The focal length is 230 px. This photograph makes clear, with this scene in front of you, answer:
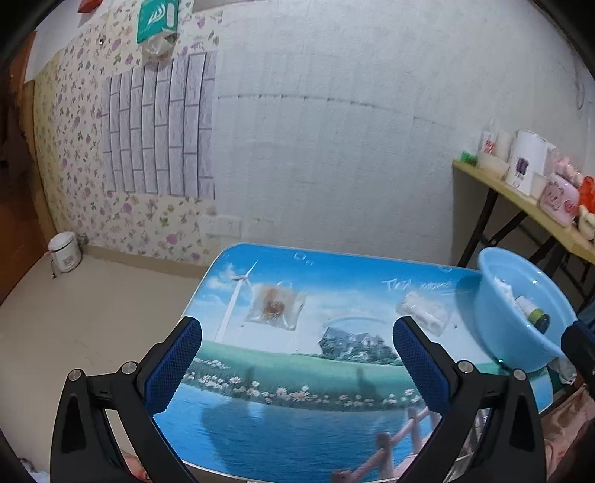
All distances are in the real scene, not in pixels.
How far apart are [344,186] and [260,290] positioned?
59.5cm

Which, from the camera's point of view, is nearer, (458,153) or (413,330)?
(413,330)

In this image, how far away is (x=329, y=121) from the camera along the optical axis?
66.3cm

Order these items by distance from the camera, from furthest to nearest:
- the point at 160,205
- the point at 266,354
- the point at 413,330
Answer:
the point at 160,205 > the point at 266,354 > the point at 413,330

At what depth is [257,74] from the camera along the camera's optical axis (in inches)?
22.98

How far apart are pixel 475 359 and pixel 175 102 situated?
108.7cm

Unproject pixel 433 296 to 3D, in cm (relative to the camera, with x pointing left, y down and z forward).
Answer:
(-22.9, 7.6, 33.0)

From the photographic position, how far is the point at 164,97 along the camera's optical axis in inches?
24.47

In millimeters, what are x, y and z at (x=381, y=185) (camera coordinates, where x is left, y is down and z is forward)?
(-308, -242, 766)

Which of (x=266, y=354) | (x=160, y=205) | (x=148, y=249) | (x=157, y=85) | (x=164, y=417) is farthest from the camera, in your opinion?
(x=148, y=249)

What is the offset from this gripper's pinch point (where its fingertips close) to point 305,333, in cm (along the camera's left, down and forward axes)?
(-1.0, 6.2, 13.0)

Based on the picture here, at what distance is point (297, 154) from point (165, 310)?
35.16 inches

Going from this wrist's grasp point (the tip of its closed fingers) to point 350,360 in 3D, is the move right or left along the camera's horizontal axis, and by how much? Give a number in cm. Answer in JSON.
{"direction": "right", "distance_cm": 6.1}

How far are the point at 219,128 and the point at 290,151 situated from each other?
0.28 m

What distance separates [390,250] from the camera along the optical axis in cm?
91.6

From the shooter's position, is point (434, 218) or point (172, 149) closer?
point (172, 149)

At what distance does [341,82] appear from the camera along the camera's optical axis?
58.0 centimetres

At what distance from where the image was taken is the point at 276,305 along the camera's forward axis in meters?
0.30

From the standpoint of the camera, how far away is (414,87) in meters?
0.55

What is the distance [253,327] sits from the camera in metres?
0.26

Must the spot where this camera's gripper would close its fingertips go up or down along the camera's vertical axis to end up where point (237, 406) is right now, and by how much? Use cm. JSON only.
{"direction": "down", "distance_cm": 11.2}

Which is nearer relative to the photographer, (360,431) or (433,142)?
(360,431)

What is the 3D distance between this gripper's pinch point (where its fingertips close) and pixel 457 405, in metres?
0.10

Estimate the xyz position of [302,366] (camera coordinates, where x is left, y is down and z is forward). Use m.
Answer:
(-0.006, 0.122, 0.221)

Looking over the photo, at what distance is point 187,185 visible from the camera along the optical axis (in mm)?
835

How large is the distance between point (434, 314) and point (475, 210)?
31.62 inches

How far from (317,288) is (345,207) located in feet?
1.86
